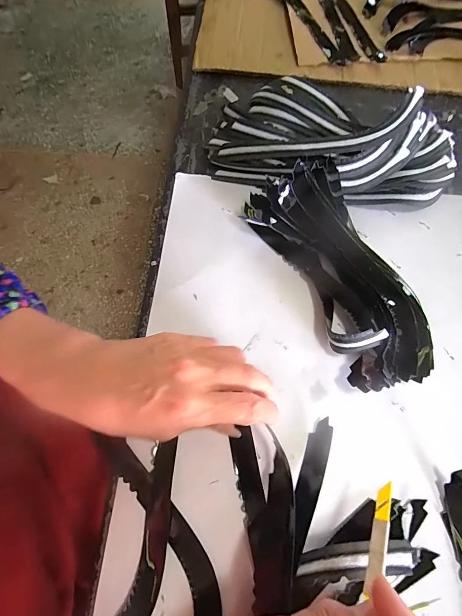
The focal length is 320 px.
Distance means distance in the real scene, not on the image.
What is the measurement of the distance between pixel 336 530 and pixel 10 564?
0.266 metres

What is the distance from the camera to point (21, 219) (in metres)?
1.306

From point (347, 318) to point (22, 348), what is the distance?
25.1 cm

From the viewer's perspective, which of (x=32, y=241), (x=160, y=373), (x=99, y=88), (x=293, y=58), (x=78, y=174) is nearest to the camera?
(x=160, y=373)

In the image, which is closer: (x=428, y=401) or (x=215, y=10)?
(x=428, y=401)

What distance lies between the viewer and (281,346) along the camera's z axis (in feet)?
0.910

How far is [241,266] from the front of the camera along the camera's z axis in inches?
11.89

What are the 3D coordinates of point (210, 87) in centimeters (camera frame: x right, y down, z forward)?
(-2.6, -27.7, 39.9)

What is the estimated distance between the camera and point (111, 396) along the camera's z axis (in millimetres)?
188

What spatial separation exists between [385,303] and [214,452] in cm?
19.0

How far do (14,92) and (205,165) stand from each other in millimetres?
1872

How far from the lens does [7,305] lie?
0.214 m

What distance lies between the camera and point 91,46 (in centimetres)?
177.8

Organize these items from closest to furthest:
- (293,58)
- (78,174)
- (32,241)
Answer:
(293,58), (32,241), (78,174)

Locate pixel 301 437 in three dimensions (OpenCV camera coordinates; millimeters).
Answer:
(56, 102, 250)

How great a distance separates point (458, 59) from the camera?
417 mm

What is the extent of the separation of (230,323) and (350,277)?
117 mm

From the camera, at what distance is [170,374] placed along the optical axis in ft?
0.633

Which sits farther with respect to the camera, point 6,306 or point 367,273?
point 367,273

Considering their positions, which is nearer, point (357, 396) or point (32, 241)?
point (357, 396)

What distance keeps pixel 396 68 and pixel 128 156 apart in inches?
50.00

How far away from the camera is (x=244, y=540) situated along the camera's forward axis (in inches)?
8.77

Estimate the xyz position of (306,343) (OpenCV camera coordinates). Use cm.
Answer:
(6.6, 3.1, 27.9)
